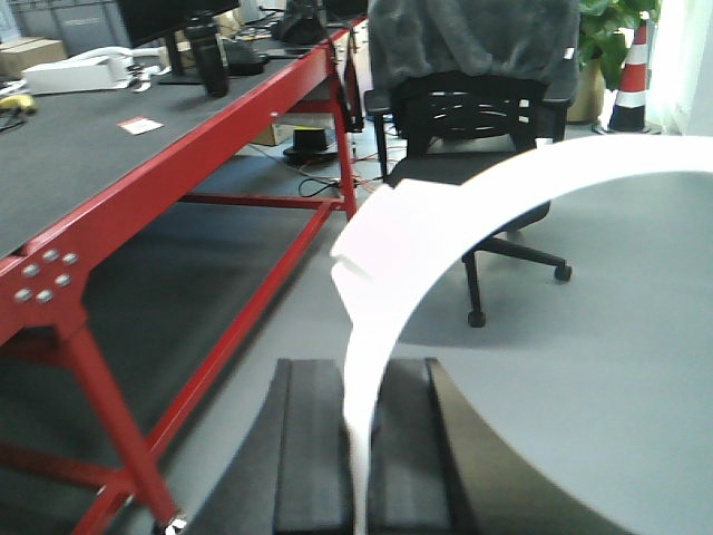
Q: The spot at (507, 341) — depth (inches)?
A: 63.9 in, roughly.
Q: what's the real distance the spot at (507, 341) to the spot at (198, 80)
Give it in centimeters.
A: Approximately 117.4 cm.
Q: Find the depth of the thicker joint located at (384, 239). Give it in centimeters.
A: 20.0 cm, roughly.
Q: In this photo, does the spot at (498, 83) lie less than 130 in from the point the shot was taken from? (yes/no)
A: Yes
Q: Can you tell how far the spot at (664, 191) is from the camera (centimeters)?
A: It's roughly 217.5 cm from the lens.
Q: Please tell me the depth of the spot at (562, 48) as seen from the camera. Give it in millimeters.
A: About 1607 mm.
